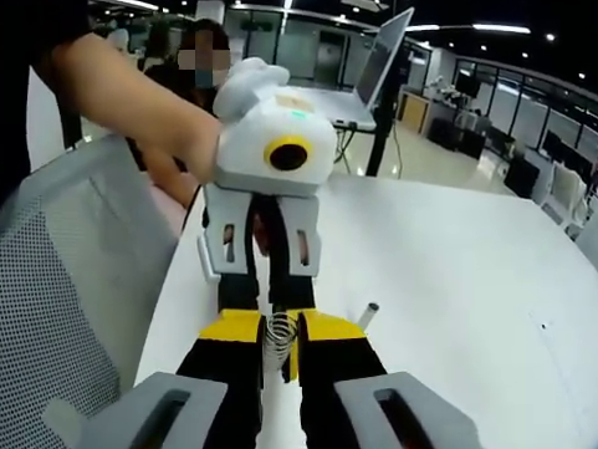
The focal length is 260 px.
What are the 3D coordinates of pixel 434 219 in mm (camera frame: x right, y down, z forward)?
(300, -5, 528)

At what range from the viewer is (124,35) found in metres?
2.67

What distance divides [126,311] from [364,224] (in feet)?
1.31

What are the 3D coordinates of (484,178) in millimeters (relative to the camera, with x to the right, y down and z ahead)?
(3032, -647, 3451)

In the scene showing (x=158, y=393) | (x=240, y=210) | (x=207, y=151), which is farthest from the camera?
(x=207, y=151)

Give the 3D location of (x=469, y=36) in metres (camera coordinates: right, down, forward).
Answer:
(3.764, -3.741, 3.575)

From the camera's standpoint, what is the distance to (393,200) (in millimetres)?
567

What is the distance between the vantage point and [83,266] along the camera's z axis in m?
0.19

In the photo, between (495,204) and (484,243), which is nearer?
(484,243)

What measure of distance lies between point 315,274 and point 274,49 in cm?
558.4

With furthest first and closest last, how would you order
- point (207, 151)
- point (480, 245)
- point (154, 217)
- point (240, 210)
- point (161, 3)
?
point (161, 3) > point (480, 245) > point (154, 217) > point (207, 151) > point (240, 210)

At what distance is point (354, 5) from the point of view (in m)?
3.96

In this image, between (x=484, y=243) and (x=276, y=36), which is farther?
(x=276, y=36)

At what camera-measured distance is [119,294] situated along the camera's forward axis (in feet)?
0.75

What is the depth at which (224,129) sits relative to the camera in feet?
0.50

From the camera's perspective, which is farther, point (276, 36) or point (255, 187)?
point (276, 36)

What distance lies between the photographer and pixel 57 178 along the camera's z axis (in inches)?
6.63

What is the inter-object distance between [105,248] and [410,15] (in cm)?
60.6

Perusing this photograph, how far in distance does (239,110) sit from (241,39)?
5.68 meters

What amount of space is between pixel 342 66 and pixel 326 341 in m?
5.65

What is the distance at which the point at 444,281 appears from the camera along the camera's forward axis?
37.0 centimetres

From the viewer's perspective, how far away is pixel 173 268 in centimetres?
30.7

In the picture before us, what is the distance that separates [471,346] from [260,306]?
0.29m
